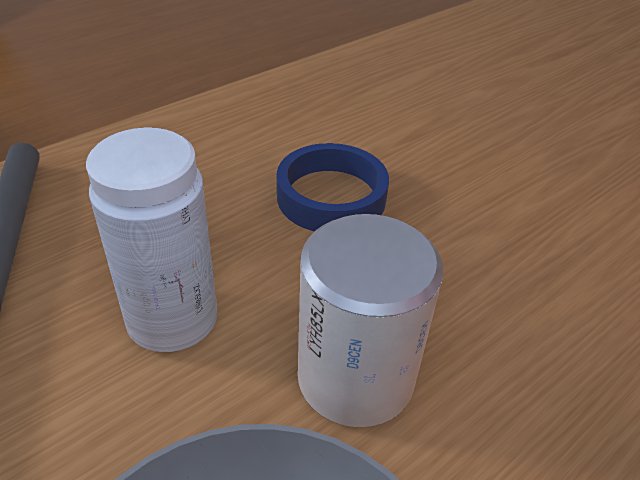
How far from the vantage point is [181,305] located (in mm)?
365

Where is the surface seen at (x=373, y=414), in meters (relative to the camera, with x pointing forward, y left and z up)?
(0.349, -0.031, -0.100)

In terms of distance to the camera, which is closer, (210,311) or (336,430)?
(336,430)

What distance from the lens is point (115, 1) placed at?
113.45 inches

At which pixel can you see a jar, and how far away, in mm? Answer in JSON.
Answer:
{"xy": [155, 236], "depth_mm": 322}

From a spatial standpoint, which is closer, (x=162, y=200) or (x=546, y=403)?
(x=162, y=200)

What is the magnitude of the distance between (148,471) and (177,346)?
0.10 meters

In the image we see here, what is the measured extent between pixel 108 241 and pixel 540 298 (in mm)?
303

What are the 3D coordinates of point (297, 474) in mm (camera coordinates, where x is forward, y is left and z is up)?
(312, 12, -121)

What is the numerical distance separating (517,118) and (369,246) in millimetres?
383

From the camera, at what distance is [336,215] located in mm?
474

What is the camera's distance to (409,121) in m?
0.62

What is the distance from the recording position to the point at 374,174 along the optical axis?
0.52 m

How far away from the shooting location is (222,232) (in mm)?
483

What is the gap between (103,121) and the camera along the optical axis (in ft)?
6.95

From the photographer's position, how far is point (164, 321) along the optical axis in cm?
36.9

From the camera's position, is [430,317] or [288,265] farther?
[288,265]

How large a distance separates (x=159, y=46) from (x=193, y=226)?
2.44 metres
